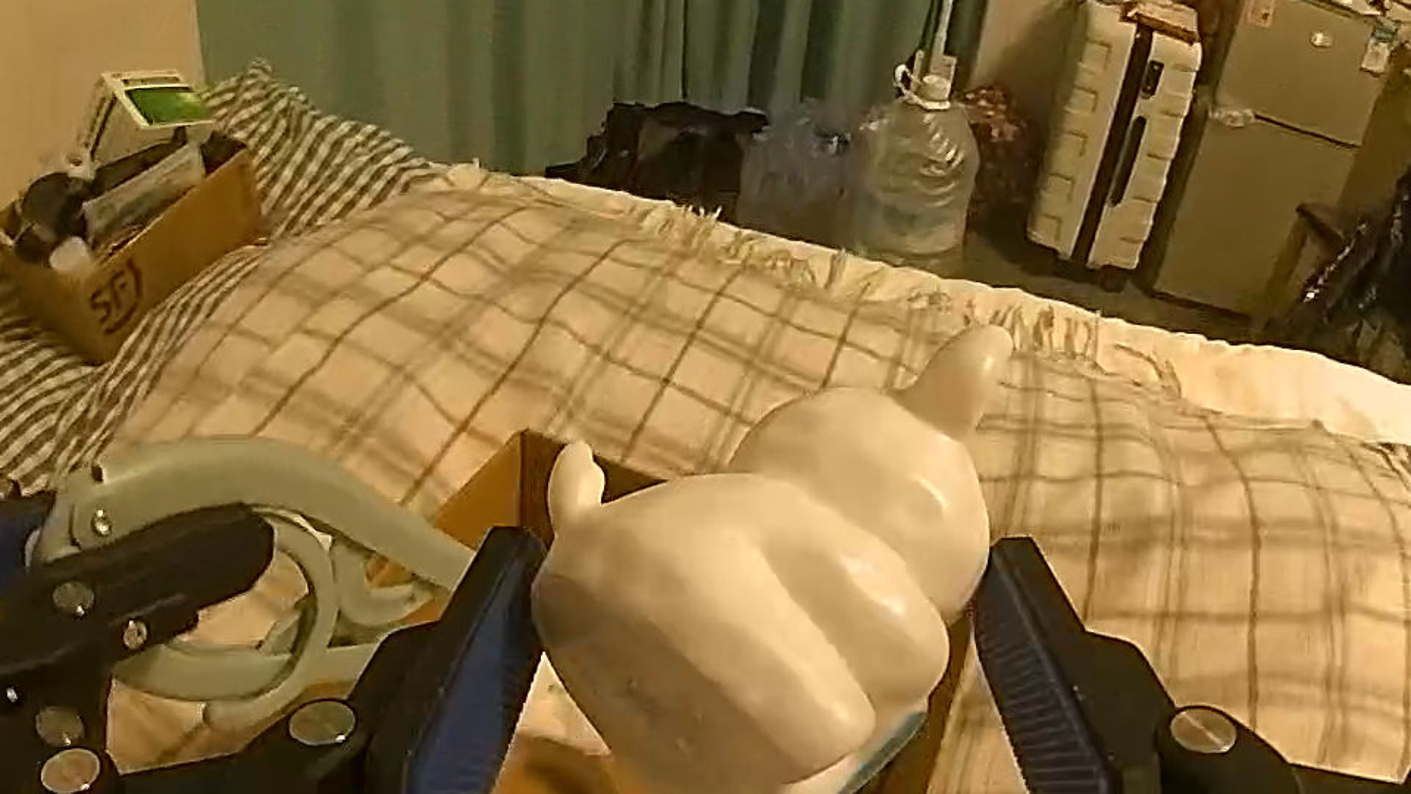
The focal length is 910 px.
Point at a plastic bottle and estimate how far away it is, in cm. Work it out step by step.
Location: (914, 146)
Opposite edges: (854, 146), (976, 170)
Size in pixels = √((976 − 854)² + (170 − 146)²) = 124 px
Actual size ≈ 25.8 cm
Distance from the camera = focal length × actual size / size in pixels = 910 × 25.8 / 124 = 189.3 cm
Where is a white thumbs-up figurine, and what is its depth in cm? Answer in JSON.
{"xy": [751, 624], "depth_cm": 8.7}
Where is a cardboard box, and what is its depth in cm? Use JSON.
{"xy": [213, 219], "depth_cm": 63.5}
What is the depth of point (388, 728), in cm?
6.9
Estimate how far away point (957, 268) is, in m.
1.992
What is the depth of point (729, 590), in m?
0.088
